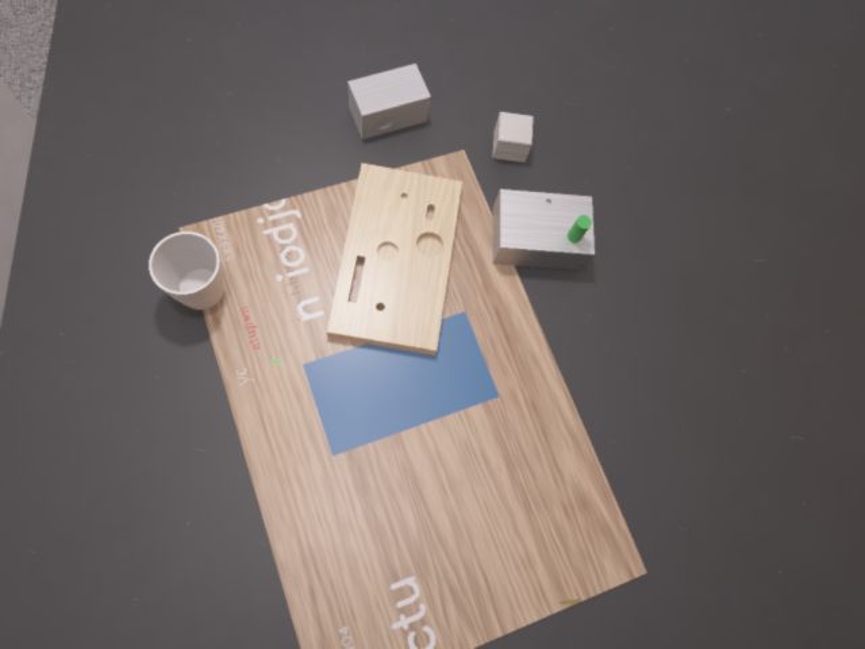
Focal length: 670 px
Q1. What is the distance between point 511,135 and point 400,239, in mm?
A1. 131

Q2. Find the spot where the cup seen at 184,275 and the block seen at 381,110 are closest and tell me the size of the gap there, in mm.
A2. 164

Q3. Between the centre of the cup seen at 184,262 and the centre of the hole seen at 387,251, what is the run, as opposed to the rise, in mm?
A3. 147

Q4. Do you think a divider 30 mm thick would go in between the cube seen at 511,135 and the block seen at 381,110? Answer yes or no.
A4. Yes.

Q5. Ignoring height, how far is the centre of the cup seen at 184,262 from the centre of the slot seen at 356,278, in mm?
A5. 120

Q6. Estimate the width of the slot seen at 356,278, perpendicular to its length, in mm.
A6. 7

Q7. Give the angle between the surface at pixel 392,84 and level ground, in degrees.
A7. 0

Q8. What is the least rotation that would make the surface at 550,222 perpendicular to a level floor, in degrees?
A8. 90

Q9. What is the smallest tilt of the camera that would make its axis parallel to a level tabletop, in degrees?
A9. 71

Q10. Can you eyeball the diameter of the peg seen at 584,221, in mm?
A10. 12

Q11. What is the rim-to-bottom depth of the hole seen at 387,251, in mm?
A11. 5

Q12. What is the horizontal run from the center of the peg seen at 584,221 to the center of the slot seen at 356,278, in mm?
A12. 174

